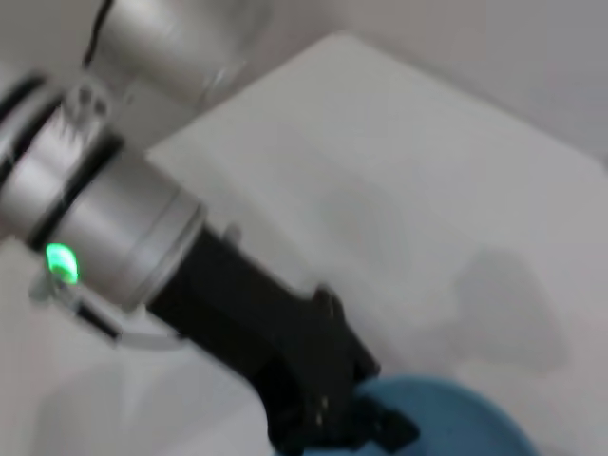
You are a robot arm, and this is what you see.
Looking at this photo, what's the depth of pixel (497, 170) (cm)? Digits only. 49.5
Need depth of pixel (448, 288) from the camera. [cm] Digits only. 43.3
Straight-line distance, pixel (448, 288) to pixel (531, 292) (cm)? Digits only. 5.7
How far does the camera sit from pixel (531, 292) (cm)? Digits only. 41.0
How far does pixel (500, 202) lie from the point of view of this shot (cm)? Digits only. 47.1
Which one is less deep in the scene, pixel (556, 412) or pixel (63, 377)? pixel (556, 412)
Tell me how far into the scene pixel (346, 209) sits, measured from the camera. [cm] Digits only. 52.1
